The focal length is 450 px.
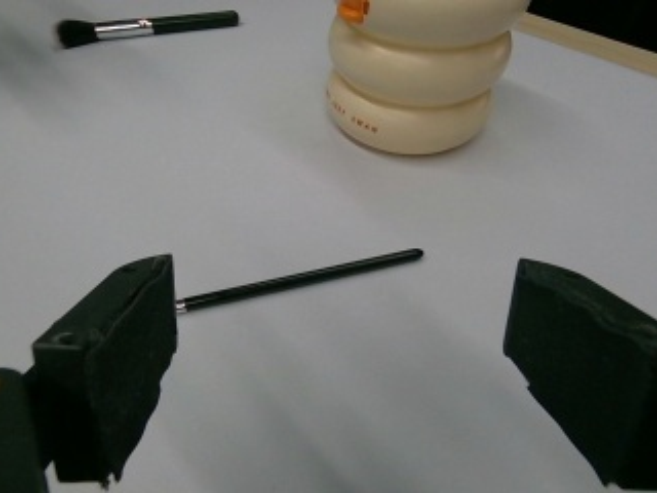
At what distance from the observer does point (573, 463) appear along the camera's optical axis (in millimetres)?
162

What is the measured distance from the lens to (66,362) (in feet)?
0.197

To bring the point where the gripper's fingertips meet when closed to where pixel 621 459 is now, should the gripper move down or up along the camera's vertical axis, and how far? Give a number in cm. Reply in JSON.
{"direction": "down", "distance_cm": 2.6}

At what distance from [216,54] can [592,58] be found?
11.71 inches

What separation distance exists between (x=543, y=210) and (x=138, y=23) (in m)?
0.348

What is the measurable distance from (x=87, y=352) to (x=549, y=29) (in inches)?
20.21

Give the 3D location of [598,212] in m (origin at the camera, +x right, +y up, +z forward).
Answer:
(0.142, 0.018, 0.246)

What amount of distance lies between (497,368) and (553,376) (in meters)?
0.105

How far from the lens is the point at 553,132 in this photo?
29.3cm

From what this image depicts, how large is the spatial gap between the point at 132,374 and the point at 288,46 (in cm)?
34.4

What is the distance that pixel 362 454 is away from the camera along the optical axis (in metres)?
0.161

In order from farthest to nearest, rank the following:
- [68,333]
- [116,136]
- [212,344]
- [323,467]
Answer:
[116,136] > [212,344] > [323,467] > [68,333]

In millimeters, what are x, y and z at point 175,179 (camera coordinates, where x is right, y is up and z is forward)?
(-89, 39, 254)

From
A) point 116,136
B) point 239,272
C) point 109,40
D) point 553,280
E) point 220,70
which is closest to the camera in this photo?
point 553,280

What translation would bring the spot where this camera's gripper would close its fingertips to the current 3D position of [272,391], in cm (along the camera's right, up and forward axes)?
(-2.3, -5.0, 6.2)

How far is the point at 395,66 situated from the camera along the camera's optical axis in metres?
0.226

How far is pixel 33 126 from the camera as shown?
28.6cm

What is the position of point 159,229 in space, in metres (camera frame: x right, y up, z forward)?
(-0.089, 0.009, 0.229)

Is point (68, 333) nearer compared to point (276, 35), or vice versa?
point (68, 333)

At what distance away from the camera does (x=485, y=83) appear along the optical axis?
0.240 meters

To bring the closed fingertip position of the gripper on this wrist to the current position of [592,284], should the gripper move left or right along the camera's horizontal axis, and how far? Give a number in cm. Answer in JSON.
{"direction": "right", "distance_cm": 4.8}

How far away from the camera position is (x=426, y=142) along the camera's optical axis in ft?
0.838

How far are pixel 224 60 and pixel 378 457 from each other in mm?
306

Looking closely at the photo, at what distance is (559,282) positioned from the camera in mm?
87

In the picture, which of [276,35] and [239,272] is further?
[276,35]

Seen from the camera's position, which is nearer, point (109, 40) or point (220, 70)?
point (220, 70)

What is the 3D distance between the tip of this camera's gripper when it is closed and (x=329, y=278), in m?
0.098
